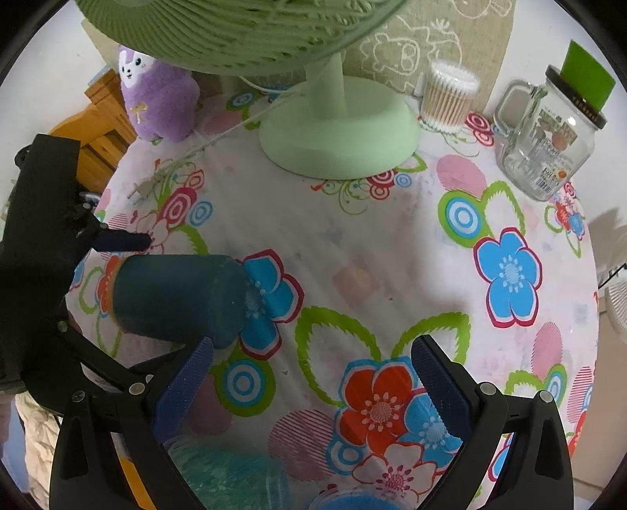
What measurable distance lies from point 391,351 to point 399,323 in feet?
0.069

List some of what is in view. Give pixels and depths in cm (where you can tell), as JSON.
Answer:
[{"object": "cotton swab box", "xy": [447, 98], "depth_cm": 17.0}, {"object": "teal textured cup", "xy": [231, 479]}, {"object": "green fan", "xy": [337, 133], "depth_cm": 19.8}, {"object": "purple plush", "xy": [157, 102], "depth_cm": 20.0}, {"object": "glass jar mug", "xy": [545, 137]}]

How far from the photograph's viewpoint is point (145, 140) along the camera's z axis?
0.278m

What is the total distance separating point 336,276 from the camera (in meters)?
0.178

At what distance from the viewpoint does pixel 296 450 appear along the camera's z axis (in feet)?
0.460

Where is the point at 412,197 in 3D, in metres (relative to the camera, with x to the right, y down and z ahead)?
(0.087, -0.061, 0.190)

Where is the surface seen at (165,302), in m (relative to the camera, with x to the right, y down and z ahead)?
(-0.093, 0.022, 0.134)

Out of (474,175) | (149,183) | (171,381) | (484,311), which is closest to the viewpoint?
(171,381)

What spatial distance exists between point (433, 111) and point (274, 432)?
0.337 metres

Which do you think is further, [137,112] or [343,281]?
[137,112]

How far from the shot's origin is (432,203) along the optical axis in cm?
18.6

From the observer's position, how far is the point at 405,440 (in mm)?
132

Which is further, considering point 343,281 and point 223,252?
point 223,252

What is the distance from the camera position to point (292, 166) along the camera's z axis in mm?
211

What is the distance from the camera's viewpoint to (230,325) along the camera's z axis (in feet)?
0.507

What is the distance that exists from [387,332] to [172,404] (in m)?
0.140

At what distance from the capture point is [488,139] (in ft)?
0.664

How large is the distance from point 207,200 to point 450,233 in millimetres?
227
